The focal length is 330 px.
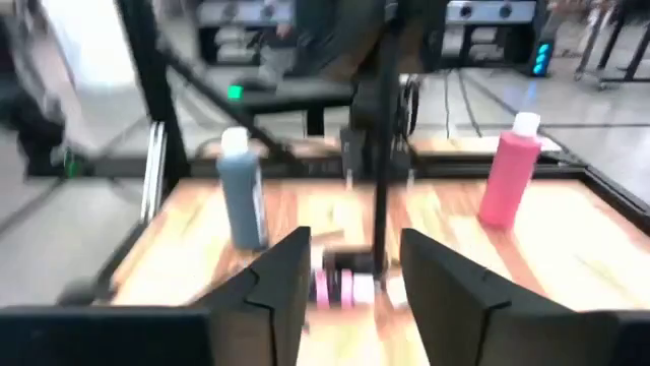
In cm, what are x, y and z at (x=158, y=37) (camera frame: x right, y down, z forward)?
(-23.9, -21.2, 47.3)

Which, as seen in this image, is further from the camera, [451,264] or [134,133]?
[134,133]

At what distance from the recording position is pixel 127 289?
0.390 metres

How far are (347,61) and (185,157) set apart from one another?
0.510m

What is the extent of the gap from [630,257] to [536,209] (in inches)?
4.86

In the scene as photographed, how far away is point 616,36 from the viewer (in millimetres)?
3798

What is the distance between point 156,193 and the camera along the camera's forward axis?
52.0cm

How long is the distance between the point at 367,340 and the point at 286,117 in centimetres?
65.2

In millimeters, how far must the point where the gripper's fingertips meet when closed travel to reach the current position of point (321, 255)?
299

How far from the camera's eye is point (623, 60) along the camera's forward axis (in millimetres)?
3941

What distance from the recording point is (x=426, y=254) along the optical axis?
8.5cm

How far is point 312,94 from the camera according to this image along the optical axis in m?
0.820

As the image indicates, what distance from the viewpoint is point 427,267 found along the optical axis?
0.085 meters

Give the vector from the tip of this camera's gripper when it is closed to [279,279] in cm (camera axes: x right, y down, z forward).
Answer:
(-2.0, 0.2, -3.9)

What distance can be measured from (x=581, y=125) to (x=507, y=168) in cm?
333.8

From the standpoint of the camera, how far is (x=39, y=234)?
169.6cm

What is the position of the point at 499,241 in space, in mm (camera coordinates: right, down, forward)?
(243, 80, 458)

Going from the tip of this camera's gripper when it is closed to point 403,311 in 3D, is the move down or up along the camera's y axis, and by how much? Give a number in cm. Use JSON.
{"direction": "down", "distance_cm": 12.2}

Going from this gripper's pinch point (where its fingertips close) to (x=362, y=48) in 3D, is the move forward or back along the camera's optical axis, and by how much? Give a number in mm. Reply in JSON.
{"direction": "forward", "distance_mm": 18}

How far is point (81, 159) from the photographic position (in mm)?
614

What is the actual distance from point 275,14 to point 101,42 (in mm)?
4259

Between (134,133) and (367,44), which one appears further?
(134,133)

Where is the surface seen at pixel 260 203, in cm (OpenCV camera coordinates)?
(-8.0, 2.4, 41.0)

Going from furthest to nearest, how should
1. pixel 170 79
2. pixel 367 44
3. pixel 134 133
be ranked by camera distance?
pixel 134 133 → pixel 170 79 → pixel 367 44

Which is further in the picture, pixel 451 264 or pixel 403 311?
pixel 403 311

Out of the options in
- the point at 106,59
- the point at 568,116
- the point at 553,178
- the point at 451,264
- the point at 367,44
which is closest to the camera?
the point at 451,264

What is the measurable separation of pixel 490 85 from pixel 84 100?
4.608 meters
